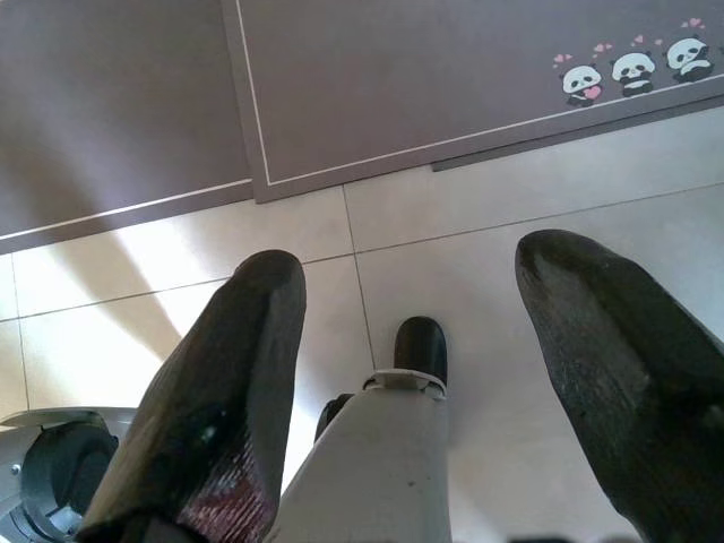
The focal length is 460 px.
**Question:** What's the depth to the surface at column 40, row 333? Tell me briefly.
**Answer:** From the viewpoint of this photo, the surface at column 40, row 333 is 76.0 centimeters away.

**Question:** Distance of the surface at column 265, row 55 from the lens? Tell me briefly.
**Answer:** Along the camera's viewing axis, the surface at column 265, row 55 is 72.6 centimeters out.

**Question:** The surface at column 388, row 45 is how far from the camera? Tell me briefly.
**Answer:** Measured from the camera, the surface at column 388, row 45 is 68.1 centimeters away.

